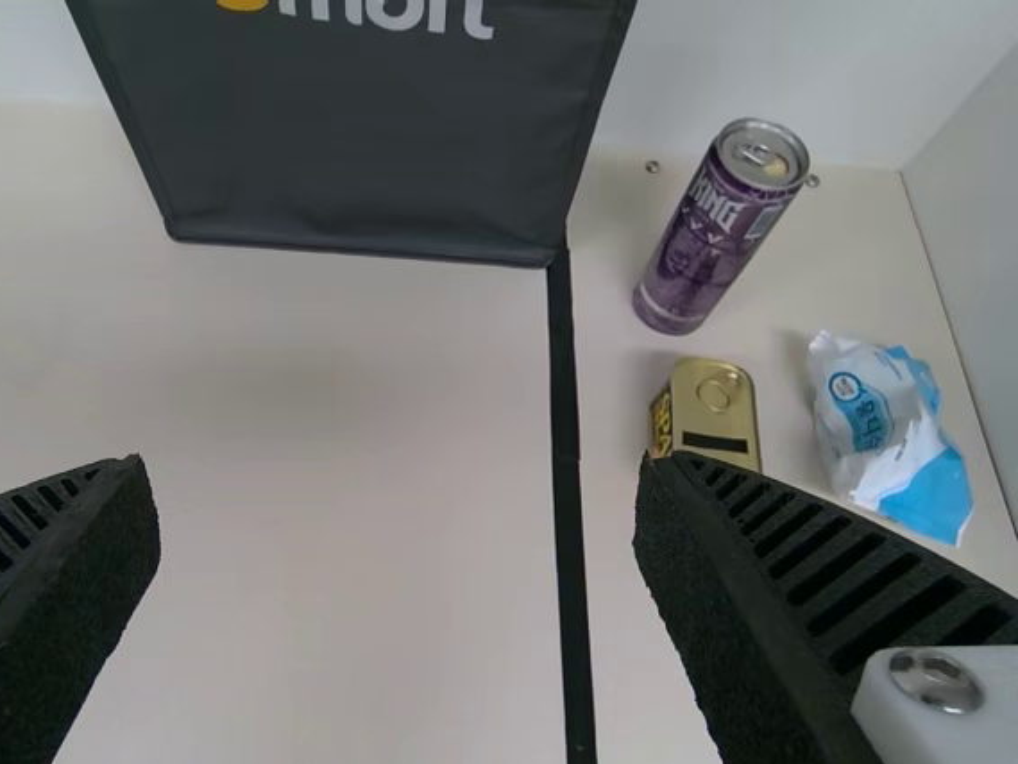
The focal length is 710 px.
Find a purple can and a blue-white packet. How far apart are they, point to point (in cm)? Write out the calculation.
Purple can: at (750, 178), depth ≈ 39.3 cm
Blue-white packet: at (893, 464), depth ≈ 43.2 cm
Offset in the image plane ≈ 19.5 cm
Depth offset = 43.2 - 39.3 = 3.9 cm
Total distance = sqrt(offset in the image plane^2 + depth offset^2) = sqrt(19.5^2 + 3.9^2) = 19.9 cm
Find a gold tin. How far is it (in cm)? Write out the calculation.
Pixel: (705, 407)
Opposite edges: (654, 404), (755, 418)
Apparent size = sqrt((755 - 654)^2 + (418 - 404)^2) = 102 px
Actual size ≈ 6.3 cm
Depth = focal length * actual size / apparent size = 710 * 6.3 / 102 = 43.9 cm
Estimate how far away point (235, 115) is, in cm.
42.7
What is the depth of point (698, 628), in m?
0.090
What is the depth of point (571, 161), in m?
0.452
